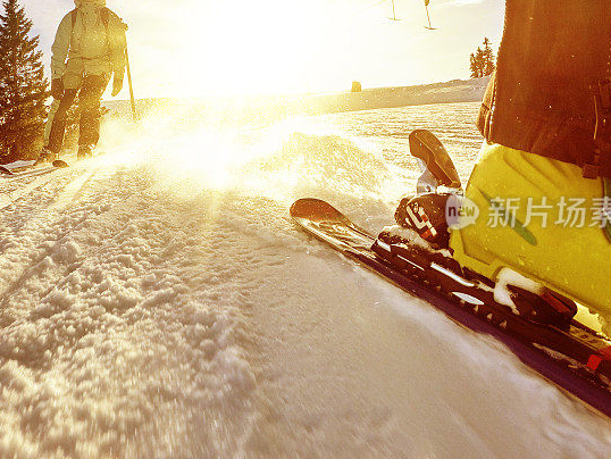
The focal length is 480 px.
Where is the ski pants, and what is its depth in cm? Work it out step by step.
Location: (84, 113)
Edges: (51, 151), (103, 74)
Size in pixels = √((103 - 51)² + (151 - 74)²) = 93 px
Real size ≈ 84.9 cm
Distance from the camera = focal length · real size / size in pixels = 480 · 84.9 / 93 = 438.2 cm
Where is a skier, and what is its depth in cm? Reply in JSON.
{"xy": [83, 66], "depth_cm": 427.6}
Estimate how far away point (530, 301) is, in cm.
196.8
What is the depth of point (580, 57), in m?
1.84
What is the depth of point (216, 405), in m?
1.74
